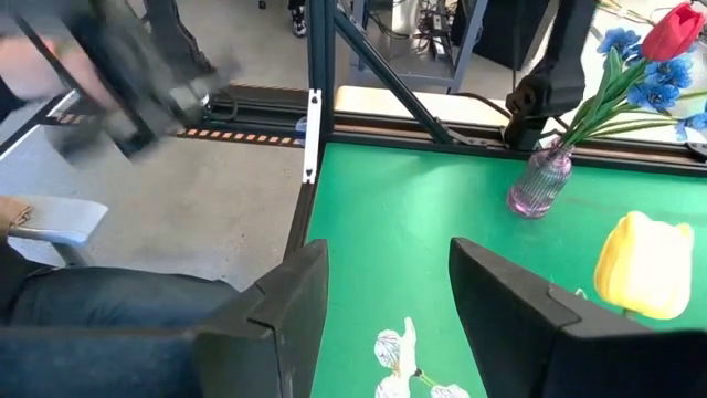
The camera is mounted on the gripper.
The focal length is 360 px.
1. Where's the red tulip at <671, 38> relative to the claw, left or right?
My answer: right.
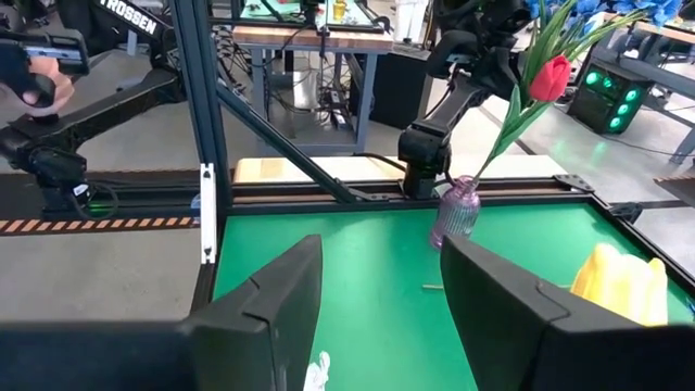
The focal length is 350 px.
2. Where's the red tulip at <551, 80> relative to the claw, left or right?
My answer: right.
